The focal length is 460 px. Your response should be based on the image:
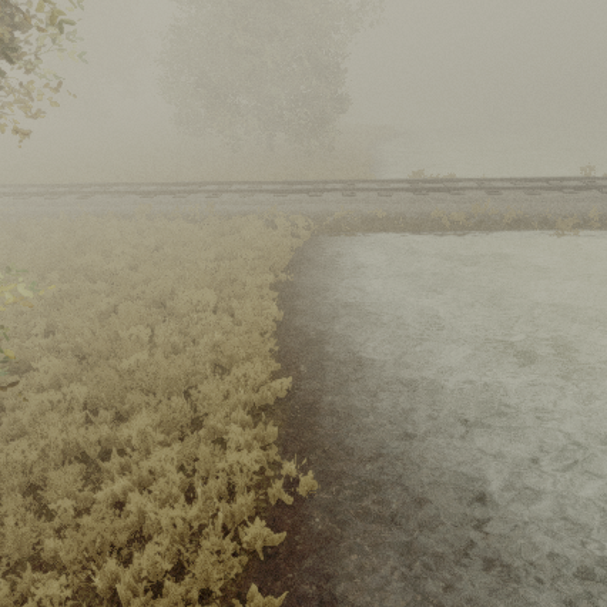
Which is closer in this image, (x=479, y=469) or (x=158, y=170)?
(x=479, y=469)

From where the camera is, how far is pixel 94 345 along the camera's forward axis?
904 centimetres

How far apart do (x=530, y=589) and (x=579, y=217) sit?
14270 mm

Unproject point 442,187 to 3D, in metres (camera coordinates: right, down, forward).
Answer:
(5.52, -4.60, 17.79)

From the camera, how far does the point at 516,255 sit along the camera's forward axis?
563 inches

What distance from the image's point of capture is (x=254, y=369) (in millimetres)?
7984

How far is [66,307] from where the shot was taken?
10625mm

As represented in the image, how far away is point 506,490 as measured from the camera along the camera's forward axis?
626cm

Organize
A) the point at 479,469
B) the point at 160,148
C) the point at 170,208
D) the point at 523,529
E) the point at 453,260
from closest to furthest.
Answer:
the point at 523,529, the point at 479,469, the point at 453,260, the point at 170,208, the point at 160,148

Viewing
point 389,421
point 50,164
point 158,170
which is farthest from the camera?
point 50,164

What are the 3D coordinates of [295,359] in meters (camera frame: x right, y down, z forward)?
(-0.14, 1.13, 9.22)

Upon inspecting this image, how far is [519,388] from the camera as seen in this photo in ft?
27.1

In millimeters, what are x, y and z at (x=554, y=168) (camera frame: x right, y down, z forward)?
(14895, -7962, 26313)

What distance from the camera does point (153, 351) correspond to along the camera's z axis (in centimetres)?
910

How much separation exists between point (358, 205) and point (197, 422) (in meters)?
11.8

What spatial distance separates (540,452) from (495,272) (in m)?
7.26

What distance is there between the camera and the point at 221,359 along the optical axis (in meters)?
8.58

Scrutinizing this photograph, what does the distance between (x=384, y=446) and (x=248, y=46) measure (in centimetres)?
2260

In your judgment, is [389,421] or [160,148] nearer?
[389,421]

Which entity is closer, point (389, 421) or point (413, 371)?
point (389, 421)

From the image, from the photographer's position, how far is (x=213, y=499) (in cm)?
621
